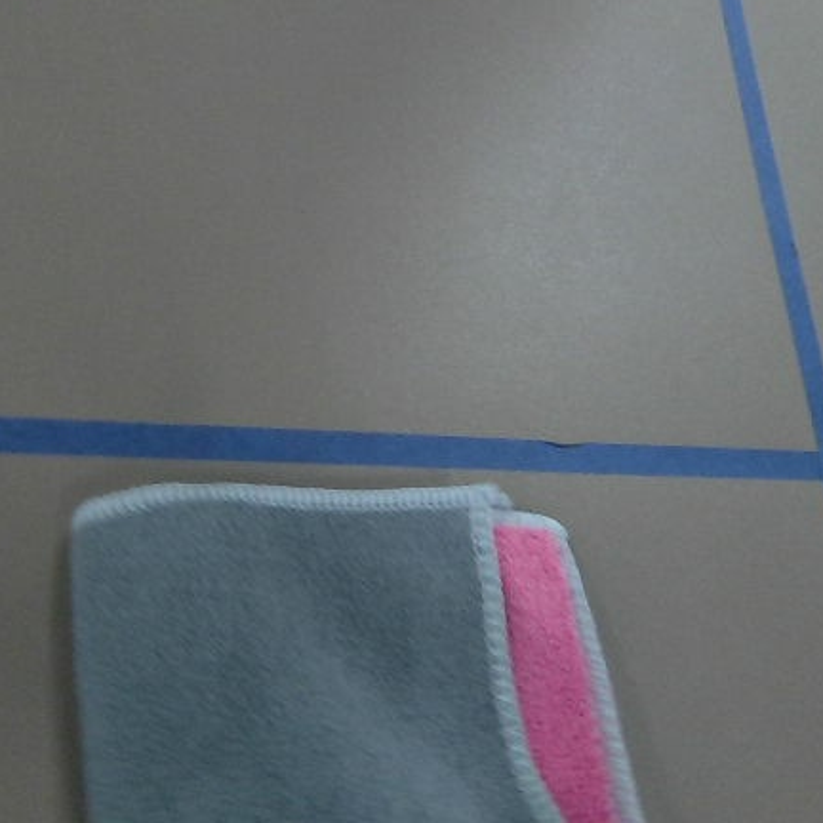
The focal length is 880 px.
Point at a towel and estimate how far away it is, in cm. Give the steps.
Location: (372, 656)
Edge pixels: (77, 653), (599, 653)
Apparent size = 599 - 77 = 522 px
Real size: about 14.2 cm
Depth = focal length * real size / apparent size = 880 * 14.2 / 522 = 23.9 cm
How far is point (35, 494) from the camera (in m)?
0.242
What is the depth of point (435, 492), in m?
0.261
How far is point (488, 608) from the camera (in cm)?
25.0
